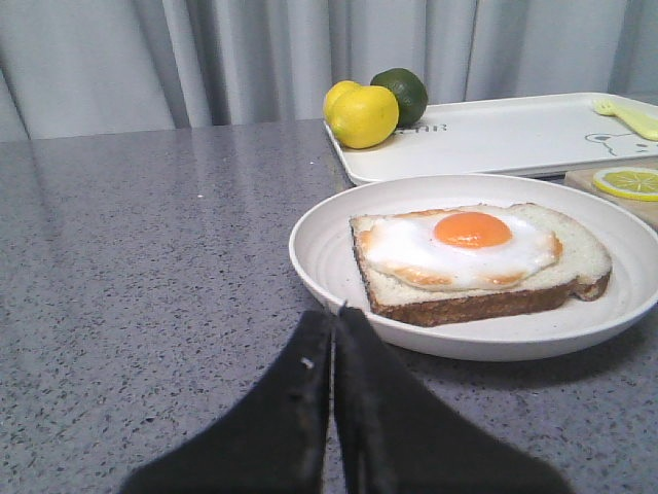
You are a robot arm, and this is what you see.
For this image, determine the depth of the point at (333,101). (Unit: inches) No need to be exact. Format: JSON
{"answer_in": 22}
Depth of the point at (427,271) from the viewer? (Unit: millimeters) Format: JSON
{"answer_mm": 255}
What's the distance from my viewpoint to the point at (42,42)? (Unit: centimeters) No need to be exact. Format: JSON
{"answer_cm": 62}
